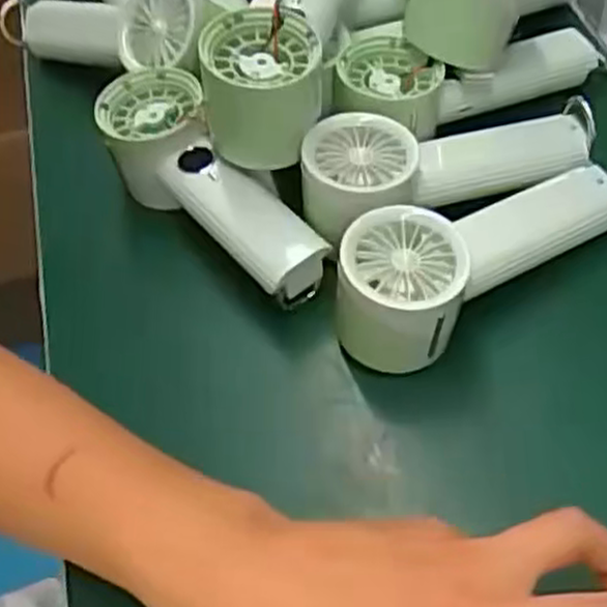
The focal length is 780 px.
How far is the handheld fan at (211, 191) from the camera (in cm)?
45.7
